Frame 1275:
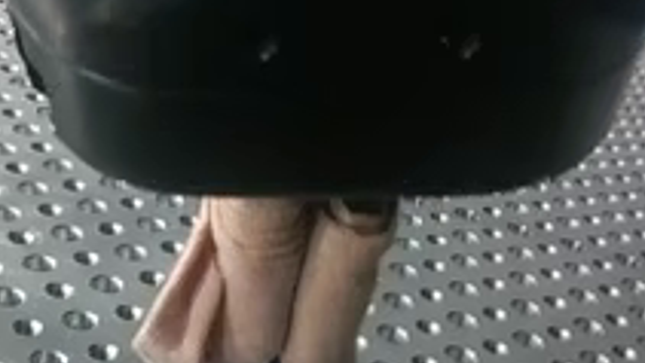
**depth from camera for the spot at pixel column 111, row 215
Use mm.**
286 mm

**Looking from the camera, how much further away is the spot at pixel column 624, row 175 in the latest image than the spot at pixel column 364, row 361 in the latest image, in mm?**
194 mm

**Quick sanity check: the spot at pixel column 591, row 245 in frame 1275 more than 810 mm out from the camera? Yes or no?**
No

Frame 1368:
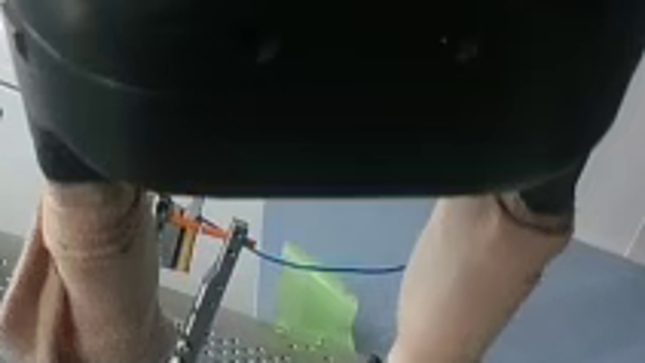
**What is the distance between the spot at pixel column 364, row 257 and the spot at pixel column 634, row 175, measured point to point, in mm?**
637 mm

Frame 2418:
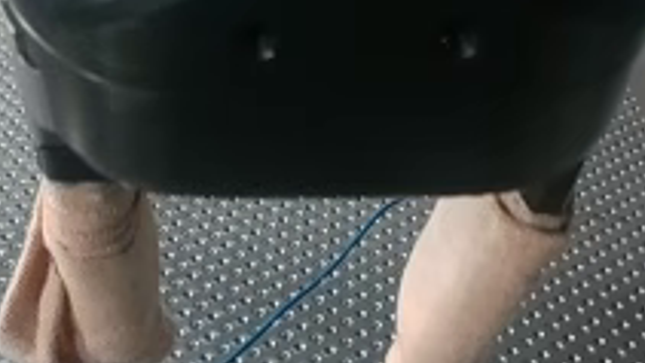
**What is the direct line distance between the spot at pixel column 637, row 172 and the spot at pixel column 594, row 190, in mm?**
57 mm

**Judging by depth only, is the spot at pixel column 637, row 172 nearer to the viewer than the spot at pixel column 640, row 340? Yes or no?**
No

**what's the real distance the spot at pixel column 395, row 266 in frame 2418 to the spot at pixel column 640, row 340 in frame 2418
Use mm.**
171 mm

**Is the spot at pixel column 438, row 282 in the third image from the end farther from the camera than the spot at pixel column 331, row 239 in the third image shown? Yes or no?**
No

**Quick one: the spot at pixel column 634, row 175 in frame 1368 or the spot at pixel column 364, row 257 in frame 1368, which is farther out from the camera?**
The spot at pixel column 634, row 175 in frame 1368

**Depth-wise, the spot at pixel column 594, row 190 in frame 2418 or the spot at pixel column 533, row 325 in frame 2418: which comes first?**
The spot at pixel column 533, row 325 in frame 2418

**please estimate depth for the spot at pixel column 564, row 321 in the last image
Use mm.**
655 mm

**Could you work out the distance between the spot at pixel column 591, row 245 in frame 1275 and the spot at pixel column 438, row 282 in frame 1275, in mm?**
86 mm

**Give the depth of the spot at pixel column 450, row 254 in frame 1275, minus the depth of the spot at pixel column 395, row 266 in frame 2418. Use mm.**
-362 mm

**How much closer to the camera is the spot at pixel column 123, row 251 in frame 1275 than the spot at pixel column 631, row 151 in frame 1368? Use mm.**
1197 mm

